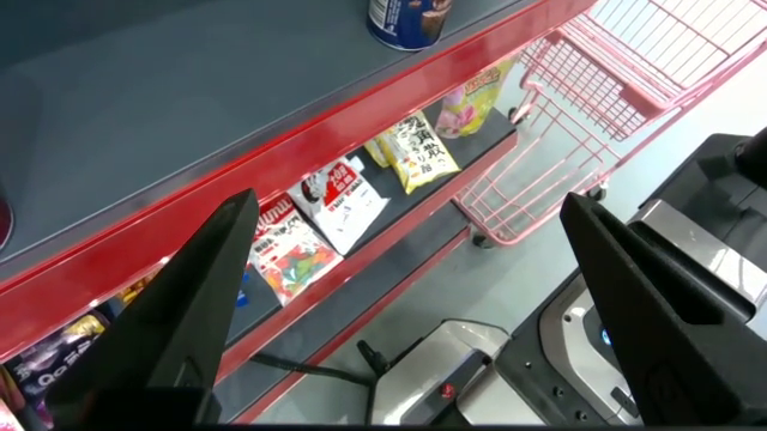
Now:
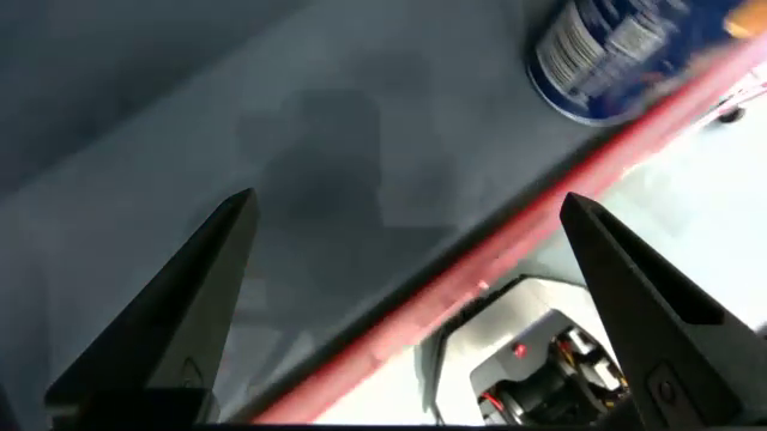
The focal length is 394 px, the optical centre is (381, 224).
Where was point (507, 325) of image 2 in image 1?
[433, 367]
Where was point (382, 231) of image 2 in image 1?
[276, 90]
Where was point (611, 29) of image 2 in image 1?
out of view
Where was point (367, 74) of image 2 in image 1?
[271, 22]
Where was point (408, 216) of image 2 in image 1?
[293, 84]
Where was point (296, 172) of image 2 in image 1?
[223, 62]
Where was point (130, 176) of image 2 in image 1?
[108, 58]
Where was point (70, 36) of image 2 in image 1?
out of view
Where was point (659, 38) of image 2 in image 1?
out of view
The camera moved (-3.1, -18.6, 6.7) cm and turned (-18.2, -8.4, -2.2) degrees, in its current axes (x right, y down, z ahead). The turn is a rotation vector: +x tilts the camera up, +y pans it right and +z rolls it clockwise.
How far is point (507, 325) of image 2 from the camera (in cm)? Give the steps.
Match in image 1: (433, 367)
Lens distortion: small
With the camera's turn undone = (433, 367) rotated by (18.2, 8.4, 2.2) degrees = (486, 241)
Parallax in y = 241 - 325 = -84 px
Pixels from centre = 241 - 224 = 17 px
Depth = (focal length × move down - pixels from centre × move ahead) / parallax = (394 × (-18.6) - 17 × 6.7) / (-84) = (-7328.4 - 113.9) / (-84) = -7442.3 / (-84) = 88.6 cm
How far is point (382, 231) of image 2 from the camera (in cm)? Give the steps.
Match in image 1: (276, 90)
Lens distortion: small
With the camera's turn undone = (276, 90) rotated by (18.2, 8.4, 2.2) degrees = (332, -69)
Parallax in y = -69 - 231 = -300 px
Pixels from centre = -69 - 224 = -293 px
Depth = (focal length × move down - pixels from centre × move ahead) / parallax = (394 × (-18.6) - (-293) × 6.7) / (-300) = (-7328.4 - (-1963.1)) / (-300) = -5365.3 / (-300) = 17.9 cm
